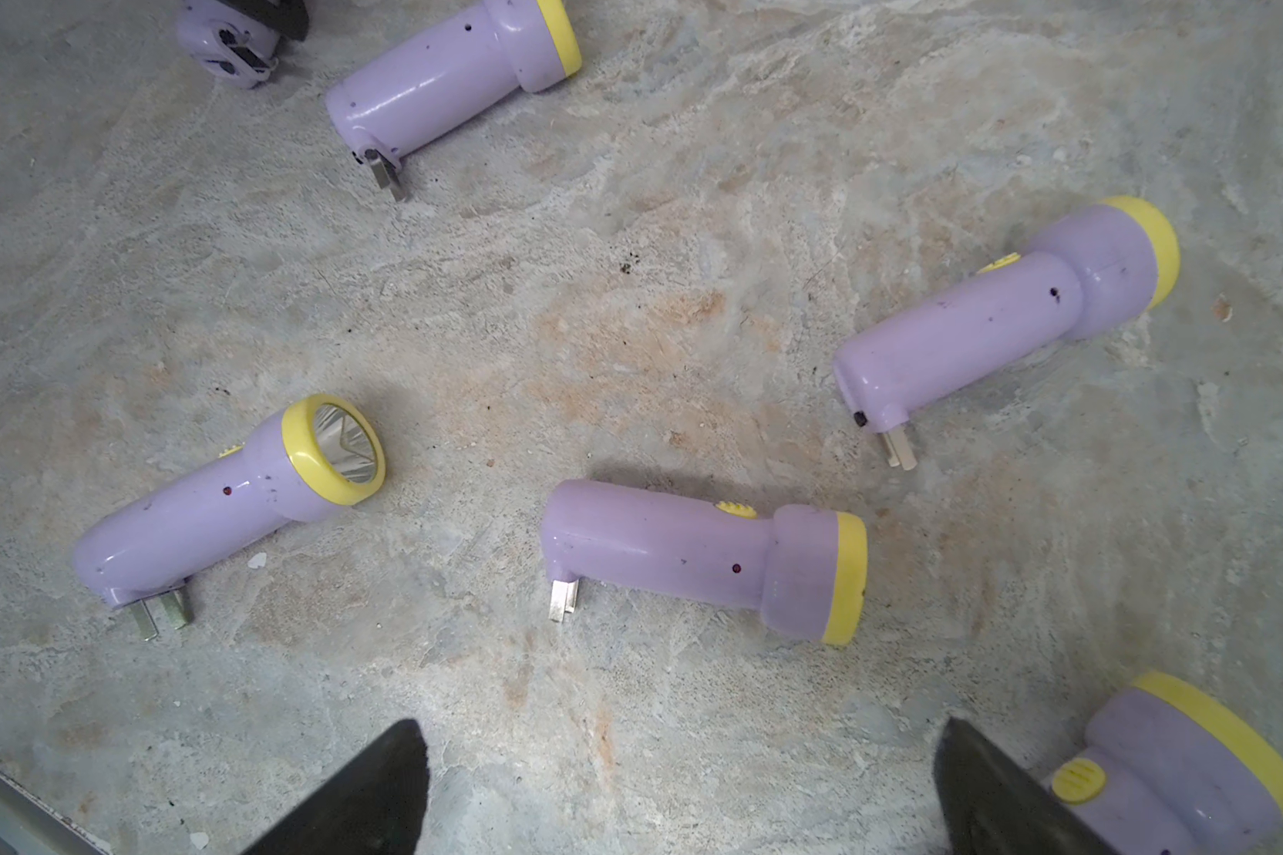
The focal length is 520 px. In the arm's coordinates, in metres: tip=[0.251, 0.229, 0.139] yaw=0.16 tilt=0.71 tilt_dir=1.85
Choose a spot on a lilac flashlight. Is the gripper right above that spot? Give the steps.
Lilac flashlight: at (701, 556)
Where the gripper would land: (705, 652)
Error right in the picture: about 0.000 m
Error up in the picture: about 0.036 m
Picture right, in the arm's axes = (cos(yaw), sin(yaw)) = (cos(0.16), sin(0.16)) = (0.987, 0.159)
Picture up, in the arm's axes = (-sin(yaw), cos(yaw)) = (-0.159, 0.987)
Move = error right * picture right + error up * picture up = 0.000 * (0.987, 0.159) + 0.036 * (-0.159, 0.987) = (-0.006, 0.036) m
Goal = tip + move = (0.251, 0.229) + (-0.006, 0.036) = (0.245, 0.265) m
Length of the move = sqrt((-0.006)^2 + 0.036^2) = 0.036 m
Lined up (within 0.02 m)? 0.036 >= 0.02, so no
